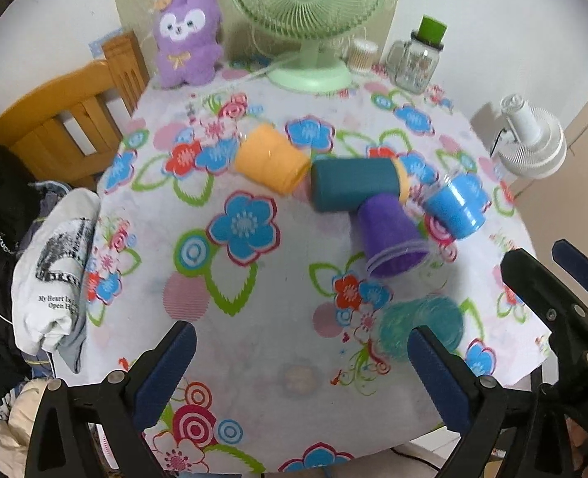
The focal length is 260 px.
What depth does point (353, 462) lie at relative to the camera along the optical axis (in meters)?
0.19

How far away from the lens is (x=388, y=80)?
0.47m

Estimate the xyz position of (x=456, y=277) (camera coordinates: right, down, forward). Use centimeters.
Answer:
(21.2, 4.9, 28.2)

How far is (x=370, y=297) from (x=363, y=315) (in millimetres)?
22

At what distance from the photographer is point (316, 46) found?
37.9cm

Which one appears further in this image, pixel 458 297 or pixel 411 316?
pixel 458 297

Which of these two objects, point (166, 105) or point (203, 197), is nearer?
point (203, 197)

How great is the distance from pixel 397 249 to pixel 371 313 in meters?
0.09

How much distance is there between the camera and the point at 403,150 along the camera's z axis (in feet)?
1.21

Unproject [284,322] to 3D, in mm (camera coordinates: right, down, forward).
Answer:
(-10, 85, 252)

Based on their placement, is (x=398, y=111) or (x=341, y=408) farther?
(x=398, y=111)

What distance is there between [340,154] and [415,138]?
15.9 cm

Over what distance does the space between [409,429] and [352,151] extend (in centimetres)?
37.6

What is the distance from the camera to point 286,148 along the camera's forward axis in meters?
0.27

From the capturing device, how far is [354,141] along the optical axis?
365mm

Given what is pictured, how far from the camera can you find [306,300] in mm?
262

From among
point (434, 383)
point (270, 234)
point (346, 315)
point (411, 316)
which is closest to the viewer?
point (434, 383)

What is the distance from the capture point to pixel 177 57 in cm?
34.8

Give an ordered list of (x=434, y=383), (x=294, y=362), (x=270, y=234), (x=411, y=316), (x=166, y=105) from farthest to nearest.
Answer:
(x=166, y=105) → (x=270, y=234) → (x=294, y=362) → (x=411, y=316) → (x=434, y=383)

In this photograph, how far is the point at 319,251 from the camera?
286 millimetres

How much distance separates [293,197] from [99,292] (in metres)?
0.28

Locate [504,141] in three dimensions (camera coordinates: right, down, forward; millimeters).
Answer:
(671, -324, 563)

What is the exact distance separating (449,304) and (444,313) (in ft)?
0.03
